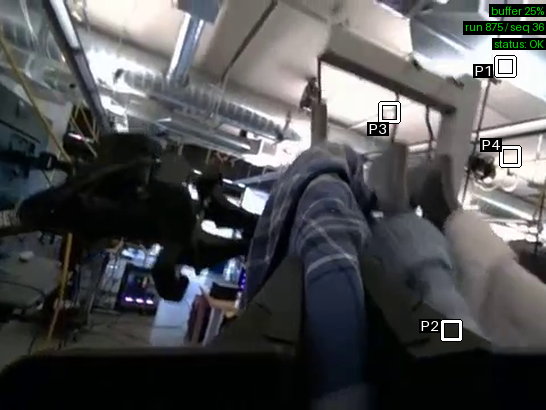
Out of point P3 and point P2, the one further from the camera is point P3.
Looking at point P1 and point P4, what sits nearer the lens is point P1.
